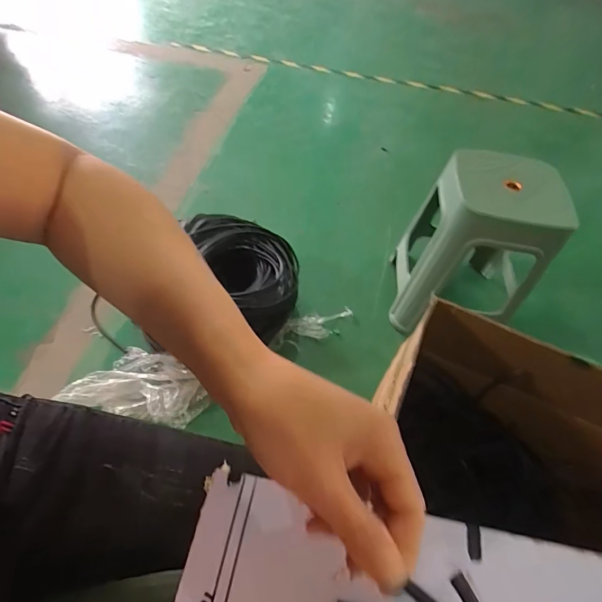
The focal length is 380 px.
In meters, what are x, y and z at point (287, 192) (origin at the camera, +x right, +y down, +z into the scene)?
(-0.058, -0.462, 1.620)

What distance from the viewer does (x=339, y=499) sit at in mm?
180

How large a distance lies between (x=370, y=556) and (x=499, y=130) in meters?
2.080

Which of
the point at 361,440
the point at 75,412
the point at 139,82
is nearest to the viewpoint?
the point at 361,440

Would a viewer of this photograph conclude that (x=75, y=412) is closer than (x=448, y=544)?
No

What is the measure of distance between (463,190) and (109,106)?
168.3 cm

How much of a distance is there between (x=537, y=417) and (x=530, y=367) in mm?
145

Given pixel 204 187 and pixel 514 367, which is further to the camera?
pixel 204 187

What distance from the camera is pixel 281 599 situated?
235mm

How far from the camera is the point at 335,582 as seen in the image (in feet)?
0.792

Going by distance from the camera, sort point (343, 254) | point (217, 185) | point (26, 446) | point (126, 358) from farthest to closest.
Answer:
point (217, 185)
point (343, 254)
point (126, 358)
point (26, 446)

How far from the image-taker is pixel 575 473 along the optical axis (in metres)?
0.736

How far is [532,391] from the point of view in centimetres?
74.4

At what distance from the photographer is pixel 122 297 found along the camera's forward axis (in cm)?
25.0

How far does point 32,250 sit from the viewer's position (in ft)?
3.666

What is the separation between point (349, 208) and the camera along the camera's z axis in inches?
60.21

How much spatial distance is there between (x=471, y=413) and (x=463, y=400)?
0.033 meters

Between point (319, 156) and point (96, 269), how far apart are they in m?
1.571

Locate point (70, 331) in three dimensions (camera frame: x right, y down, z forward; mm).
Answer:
(-682, 90, 1122)

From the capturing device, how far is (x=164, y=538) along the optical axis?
41.3 centimetres

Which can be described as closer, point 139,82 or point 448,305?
point 448,305

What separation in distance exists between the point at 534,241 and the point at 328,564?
83.6cm

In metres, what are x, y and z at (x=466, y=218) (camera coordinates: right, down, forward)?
(0.383, -0.192, 0.881)
